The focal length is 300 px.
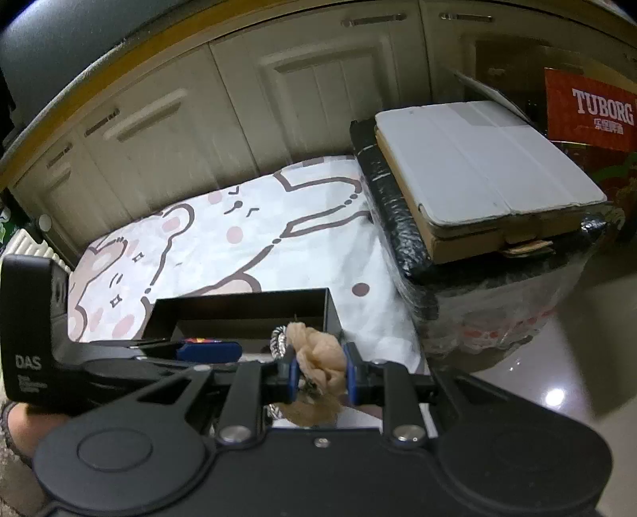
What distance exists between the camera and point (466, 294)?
0.24 m

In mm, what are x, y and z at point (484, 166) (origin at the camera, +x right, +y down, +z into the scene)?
(147, -100, 230)

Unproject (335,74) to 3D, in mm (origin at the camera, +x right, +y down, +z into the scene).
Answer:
(18, -336, 410)

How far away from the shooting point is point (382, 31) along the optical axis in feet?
1.14

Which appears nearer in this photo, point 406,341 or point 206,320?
point 406,341

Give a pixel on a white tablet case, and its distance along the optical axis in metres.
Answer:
[486, 159], 0.237 metres

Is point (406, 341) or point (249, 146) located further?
point (249, 146)

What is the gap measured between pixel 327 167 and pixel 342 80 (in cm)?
16.0

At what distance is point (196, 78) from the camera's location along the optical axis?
1.280 feet

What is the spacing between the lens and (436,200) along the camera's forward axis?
8.47 inches

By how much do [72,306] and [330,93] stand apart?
2.188 ft

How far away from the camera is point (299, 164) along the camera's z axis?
1.686 ft

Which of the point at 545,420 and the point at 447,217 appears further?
the point at 447,217

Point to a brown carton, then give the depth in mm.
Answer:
[478, 241], 207 mm

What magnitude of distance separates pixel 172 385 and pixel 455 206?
0.21m

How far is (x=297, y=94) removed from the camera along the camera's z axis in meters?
0.44

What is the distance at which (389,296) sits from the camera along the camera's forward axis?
0.32 meters

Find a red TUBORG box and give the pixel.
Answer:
(589, 107)

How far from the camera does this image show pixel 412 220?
0.27 metres

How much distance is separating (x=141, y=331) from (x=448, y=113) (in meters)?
0.51
